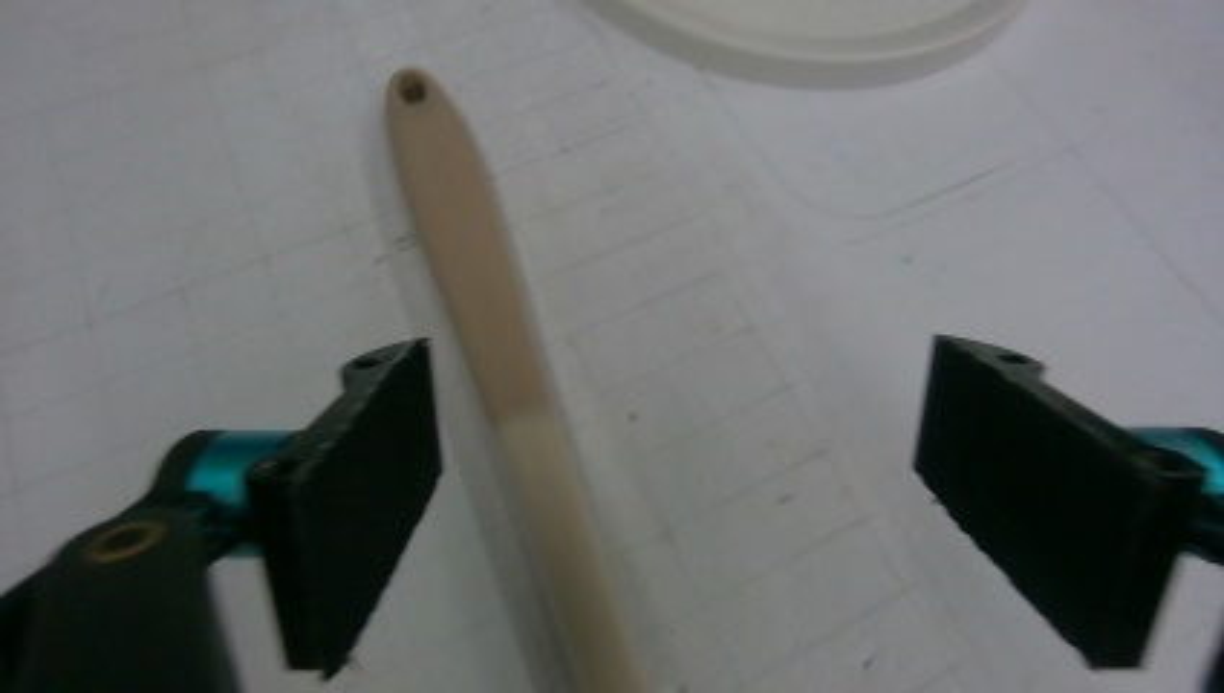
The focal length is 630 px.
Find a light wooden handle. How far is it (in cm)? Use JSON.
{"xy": [443, 180], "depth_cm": 17.1}
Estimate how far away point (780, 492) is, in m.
0.162
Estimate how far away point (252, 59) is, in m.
0.203
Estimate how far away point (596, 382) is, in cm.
17.0
